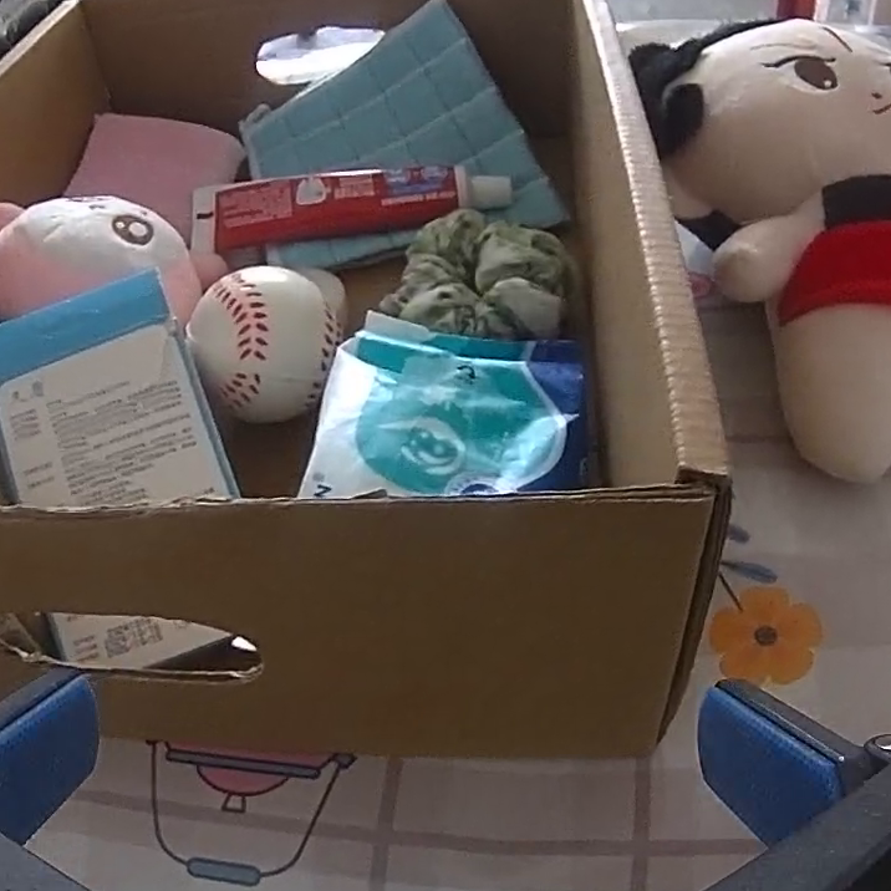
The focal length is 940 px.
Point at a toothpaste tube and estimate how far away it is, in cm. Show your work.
Position in the image: (354, 205)
Edge pixels: (194, 223), (511, 183)
Span in pixels = √((511 − 194)² + (223 − 183)²) = 320 px
Physical span ≈ 14.7 cm
Depth = focal length × physical span ÷ span in pixels = 940 × 14.7 ÷ 320 = 43.2 cm
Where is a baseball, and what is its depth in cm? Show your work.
Position in the image: (269, 324)
Edge pixels: (249, 422), (273, 265)
Span in pixels = √((273 − 249)² + (422 − 265)²) = 159 px
Physical span ≈ 5.6 cm
Depth = focal length × physical span ÷ span in pixels = 940 × 5.6 ÷ 159 = 33.1 cm
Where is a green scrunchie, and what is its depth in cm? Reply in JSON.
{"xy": [490, 268], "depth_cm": 35.2}
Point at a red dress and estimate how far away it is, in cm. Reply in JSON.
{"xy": [870, 243], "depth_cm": 28.2}
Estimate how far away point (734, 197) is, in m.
0.321
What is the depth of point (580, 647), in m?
0.204
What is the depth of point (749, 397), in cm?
32.5
